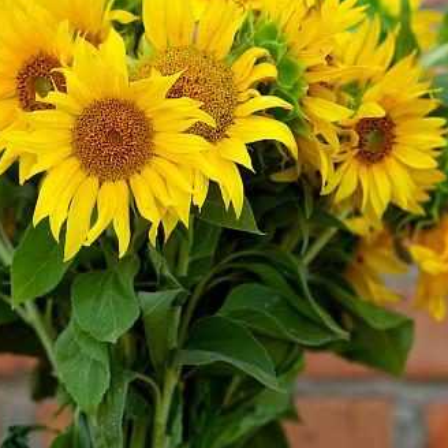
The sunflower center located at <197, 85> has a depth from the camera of 0.693 m.
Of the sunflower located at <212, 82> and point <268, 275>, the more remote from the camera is point <268, 275>.
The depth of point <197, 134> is 0.689 m.
